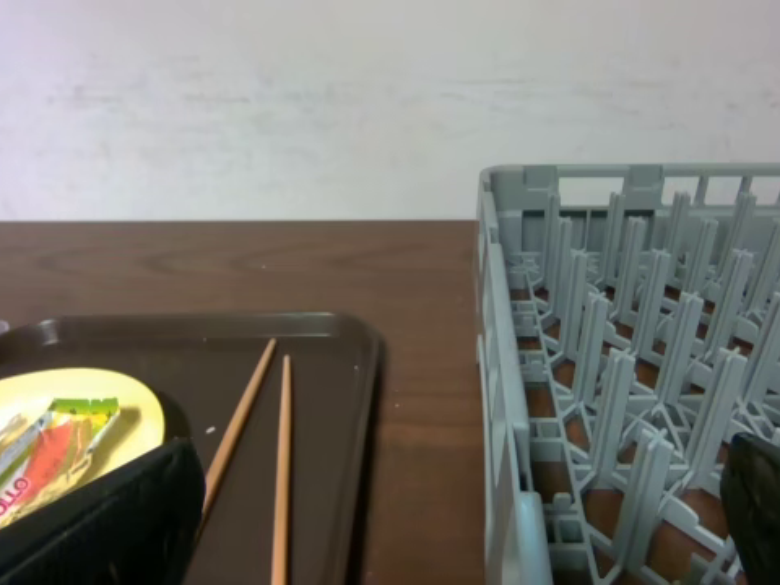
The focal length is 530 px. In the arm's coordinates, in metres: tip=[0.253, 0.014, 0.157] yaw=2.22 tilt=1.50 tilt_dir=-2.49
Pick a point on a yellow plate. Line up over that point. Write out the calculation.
Yellow plate: pixel (21, 395)
Spot straight below the gripper: below the image
Gap right in the image: about -0.284 m
Gap up in the image: about 0.196 m
Image right, in the arm's axes = (cos(yaw), sin(yaw)) = (cos(2.22), sin(2.22)) = (-0.605, 0.797)
Image up, in the arm's axes = (-sin(yaw), cos(yaw)) = (-0.797, -0.605)
Move = gap right * image right + gap up * image up = -0.284 * (-0.605, 0.797) + 0.196 * (-0.797, -0.605) = (0.016, -0.345) m
Goal = tip + move = (0.253, 0.014) + (0.016, -0.345) = (0.269, -0.331) m
Distance to move = sqrt(0.016^2 + (-0.345)^2) = 0.345 m
Lined up before the move (within 0.02 m)? 0.345 >= 0.02, so no
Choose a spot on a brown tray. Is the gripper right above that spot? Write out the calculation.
Brown tray: pixel (187, 355)
Spot straight below the gripper: below the image
Gap right in the image: about -0.204 m
Gap up in the image: about 0.255 m
Image right, in the arm's axes = (cos(yaw), sin(yaw)) = (cos(2.22), sin(2.22)) = (-0.605, 0.797)
Image up, in the arm's axes = (-sin(yaw), cos(yaw)) = (-0.797, -0.605)
Move = gap right * image right + gap up * image up = -0.204 * (-0.605, 0.797) + 0.255 * (-0.797, -0.605) = (-0.080, -0.317) m
Goal = tip + move = (0.253, 0.014) + (-0.080, -0.317) = (0.173, -0.303) m
Distance to move = sqrt((-0.080)^2 + (-0.317)^2) = 0.327 m
Lined up (within 0.02 m)? 0.327 >= 0.02, so no
